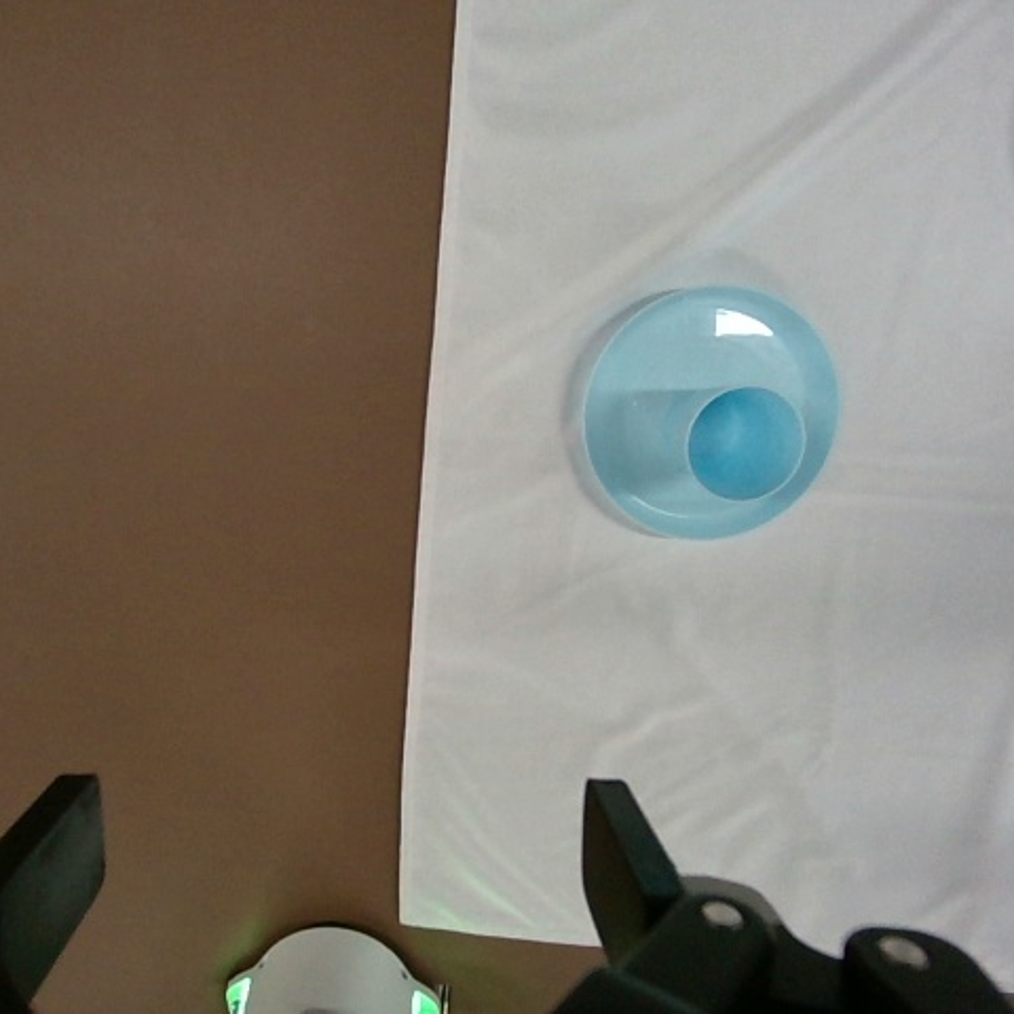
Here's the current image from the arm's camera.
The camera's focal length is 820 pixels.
1. How much is the distance from the plate at column 744, row 334 to the cup at column 740, row 440?
0.076 metres
2. Would a ruler show the cup as wider than 0.1 metres?
No
3. depth from camera for the cup
0.598 metres
4. So how far away from us is the plate in this picture?
0.589 metres
